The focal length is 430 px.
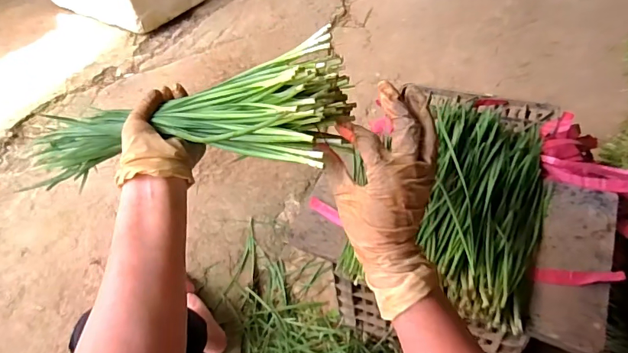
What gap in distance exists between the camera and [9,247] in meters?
1.002

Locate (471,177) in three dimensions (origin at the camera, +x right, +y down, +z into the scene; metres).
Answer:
(0.234, 0.002, 0.638)

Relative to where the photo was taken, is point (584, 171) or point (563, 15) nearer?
point (584, 171)

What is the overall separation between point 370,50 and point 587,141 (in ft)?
2.706

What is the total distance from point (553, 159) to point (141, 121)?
2.096 feet

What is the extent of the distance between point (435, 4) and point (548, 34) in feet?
1.319

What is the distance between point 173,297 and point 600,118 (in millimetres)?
1189

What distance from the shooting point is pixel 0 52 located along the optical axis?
5.394 ft

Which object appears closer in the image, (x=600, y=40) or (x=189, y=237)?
(x=189, y=237)

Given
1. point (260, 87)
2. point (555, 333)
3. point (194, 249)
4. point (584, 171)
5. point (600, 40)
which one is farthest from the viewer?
point (600, 40)

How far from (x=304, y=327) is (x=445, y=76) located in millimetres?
884

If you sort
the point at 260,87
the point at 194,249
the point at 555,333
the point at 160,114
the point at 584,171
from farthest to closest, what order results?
the point at 194,249 → the point at 584,171 → the point at 555,333 → the point at 160,114 → the point at 260,87

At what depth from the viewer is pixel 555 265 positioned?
604 millimetres

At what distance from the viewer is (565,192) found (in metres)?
0.678

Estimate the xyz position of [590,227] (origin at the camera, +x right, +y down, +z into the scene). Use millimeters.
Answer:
(406, 75, 632)

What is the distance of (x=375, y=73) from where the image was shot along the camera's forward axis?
1.351 m

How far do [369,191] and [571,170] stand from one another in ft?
1.729

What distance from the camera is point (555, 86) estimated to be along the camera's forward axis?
4.110ft

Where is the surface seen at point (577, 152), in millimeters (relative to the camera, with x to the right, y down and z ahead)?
(450, -41, 735)

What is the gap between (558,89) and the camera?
1.243m

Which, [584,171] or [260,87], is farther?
[584,171]

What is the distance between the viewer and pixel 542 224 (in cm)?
64.9

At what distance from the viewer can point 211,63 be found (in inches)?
56.43
